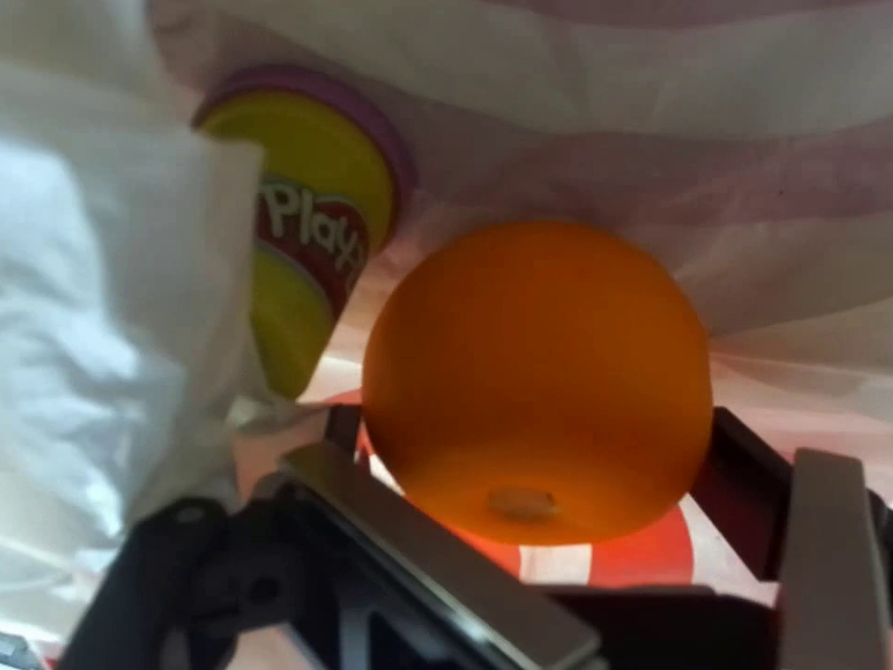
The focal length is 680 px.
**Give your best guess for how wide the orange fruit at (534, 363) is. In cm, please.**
Approx. 6.8 cm

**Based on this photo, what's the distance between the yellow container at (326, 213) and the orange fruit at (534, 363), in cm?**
Approx. 4.6 cm

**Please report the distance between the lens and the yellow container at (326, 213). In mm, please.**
Approx. 123 mm

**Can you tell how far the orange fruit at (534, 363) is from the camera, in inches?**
Approx. 4.8 in

